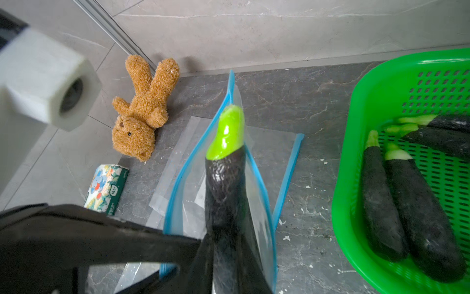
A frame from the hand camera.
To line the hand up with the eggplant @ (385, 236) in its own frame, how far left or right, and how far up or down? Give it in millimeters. To center the eggplant @ (385, 236) on the tool axis, the gripper moves 195 mm to the right and 93 mm down.
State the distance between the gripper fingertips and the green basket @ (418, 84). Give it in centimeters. It measures 31.6 cm.
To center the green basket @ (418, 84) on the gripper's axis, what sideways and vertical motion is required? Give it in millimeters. Move 257 mm to the right and 60 mm up.
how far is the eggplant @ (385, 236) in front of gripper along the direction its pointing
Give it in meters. The eggplant @ (385, 236) is 0.074 m ahead.
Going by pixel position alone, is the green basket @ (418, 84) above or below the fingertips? The green basket @ (418, 84) appears above the fingertips in the photo.
